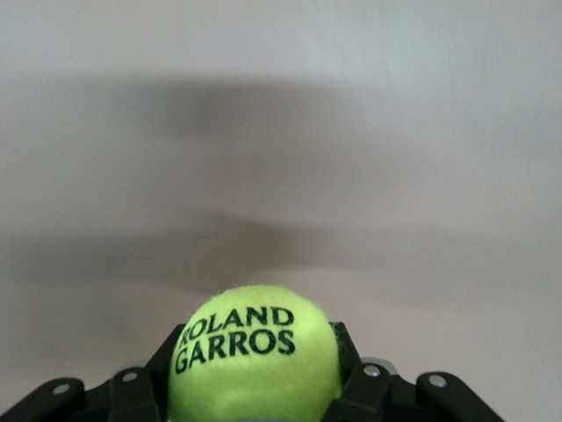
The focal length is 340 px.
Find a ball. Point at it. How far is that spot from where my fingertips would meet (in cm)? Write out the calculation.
Where the fingertips would meet: at (260, 336), depth ≈ 16.4 cm
Ball: at (256, 356), depth ≈ 10.4 cm
Ahead = object depth − fingertip depth = 10.4 − 16.4 = -6.0 cm
Right of the fingertips ≈ 0.3 cm
Down from the fingertips ≈ -1.6 cm
Distance = √(ahead² + right² + down²) = √((-6.0)² + 0.3² + (-1.6)²) = 6.2 cm
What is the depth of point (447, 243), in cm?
23.7
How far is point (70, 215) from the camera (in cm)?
24.0
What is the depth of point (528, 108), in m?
0.203
